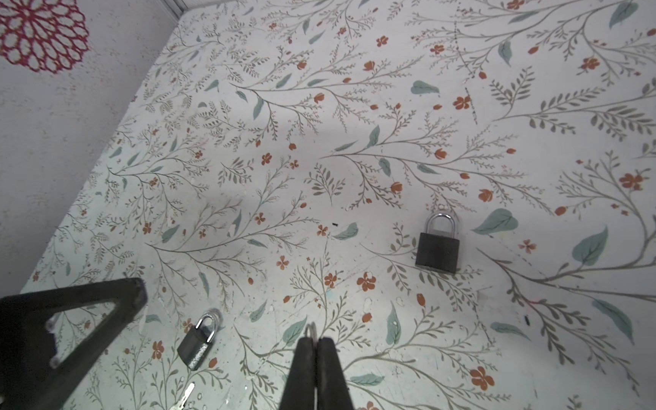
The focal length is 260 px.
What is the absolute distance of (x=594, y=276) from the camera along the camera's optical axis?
194mm

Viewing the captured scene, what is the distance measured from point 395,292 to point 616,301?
0.482ft

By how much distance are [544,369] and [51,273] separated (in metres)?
0.648

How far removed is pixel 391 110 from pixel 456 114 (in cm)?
6.8

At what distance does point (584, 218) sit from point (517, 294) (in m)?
0.077

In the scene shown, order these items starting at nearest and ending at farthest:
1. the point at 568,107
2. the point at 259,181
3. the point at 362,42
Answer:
the point at 568,107 → the point at 259,181 → the point at 362,42

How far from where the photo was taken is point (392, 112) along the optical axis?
300mm

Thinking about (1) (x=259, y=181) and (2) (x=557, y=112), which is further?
(1) (x=259, y=181)

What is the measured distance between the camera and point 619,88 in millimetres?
234

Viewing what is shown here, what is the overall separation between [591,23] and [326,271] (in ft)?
1.131

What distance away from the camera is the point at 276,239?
289mm

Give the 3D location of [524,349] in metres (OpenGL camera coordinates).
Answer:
(0.142, -0.098, -0.191)

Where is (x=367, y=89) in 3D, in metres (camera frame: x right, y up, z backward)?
(0.049, 0.136, -0.325)

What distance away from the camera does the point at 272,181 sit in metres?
0.321

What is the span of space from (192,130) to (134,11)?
388 millimetres

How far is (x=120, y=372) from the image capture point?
11.47 inches

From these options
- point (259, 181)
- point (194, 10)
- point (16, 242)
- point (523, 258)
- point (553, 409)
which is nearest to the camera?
point (553, 409)

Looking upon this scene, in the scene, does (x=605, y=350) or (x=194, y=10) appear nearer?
(x=605, y=350)

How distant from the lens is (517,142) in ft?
0.803

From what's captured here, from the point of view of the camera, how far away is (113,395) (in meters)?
0.283

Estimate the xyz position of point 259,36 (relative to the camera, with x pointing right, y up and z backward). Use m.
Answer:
(-0.121, 0.278, -0.447)

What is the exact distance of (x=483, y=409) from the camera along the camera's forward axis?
186 mm

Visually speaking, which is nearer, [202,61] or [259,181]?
[259,181]
